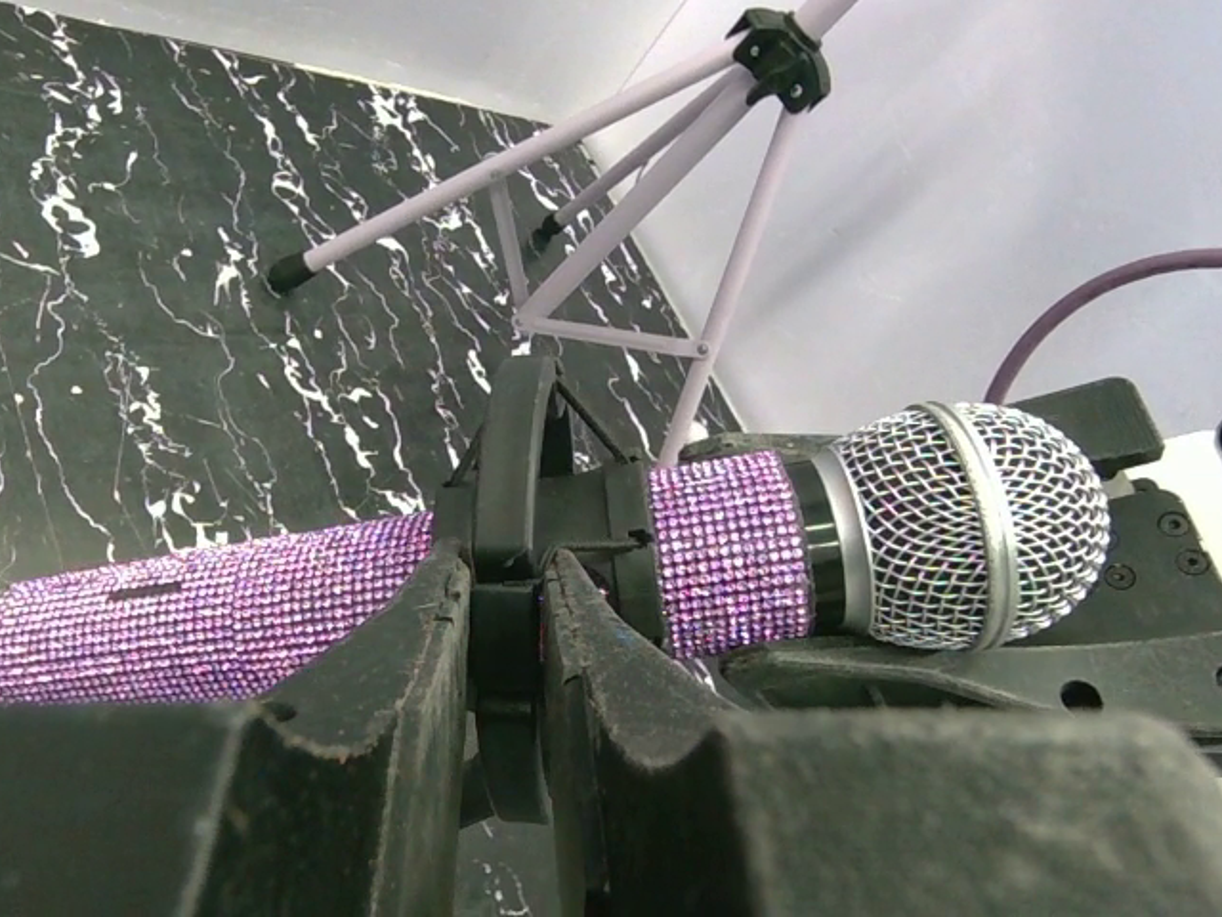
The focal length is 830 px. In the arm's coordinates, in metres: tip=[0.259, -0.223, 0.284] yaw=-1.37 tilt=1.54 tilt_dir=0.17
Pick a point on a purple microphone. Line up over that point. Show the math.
Purple microphone: at (917, 539)
Going straight down, the gripper lands at: (119, 850)
Gap right in the image ~ 0.064 m
Gap up in the image ~ 0.005 m
Image right, in the arm's axes = (cos(yaw), sin(yaw)) = (cos(-1.37), sin(-1.37)) = (0.199, -0.980)
Image up, in the arm's axes = (-sin(yaw), cos(yaw)) = (0.980, 0.199)
Move = gap right * image right + gap up * image up = 0.064 * (0.199, -0.980) + 0.005 * (0.980, 0.199) = (0.018, -0.062) m
Goal = tip + move = (0.259, -0.223) + (0.018, -0.062) = (0.277, -0.285) m
Length of the move = sqrt(0.018**2 + (-0.062)**2) = 0.065 m
Lined up before moving (within 0.02 m)? 0.065 >= 0.02, so no
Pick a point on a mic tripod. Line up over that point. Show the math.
Mic tripod: at (766, 62)
Going straight down, the gripper lands at: (119, 850)
Gap right in the image ~ 0.157 m
Gap up in the image ~ 0.352 m
Image right, in the arm's axes = (cos(yaw), sin(yaw)) = (cos(-1.37), sin(-1.37)) = (0.199, -0.980)
Image up, in the arm's axes = (-sin(yaw), cos(yaw)) = (0.980, 0.199)
Move = gap right * image right + gap up * image up = 0.157 * (0.199, -0.980) + 0.352 * (0.980, 0.199) = (0.376, -0.084) m
Goal = tip + move = (0.259, -0.223) + (0.376, -0.084) = (0.635, -0.307) m
Length of the move = sqrt(0.376**2 + (-0.084)**2) = 0.385 m
Lined up before moving (within 0.02 m)? 0.385 >= 0.02, so no
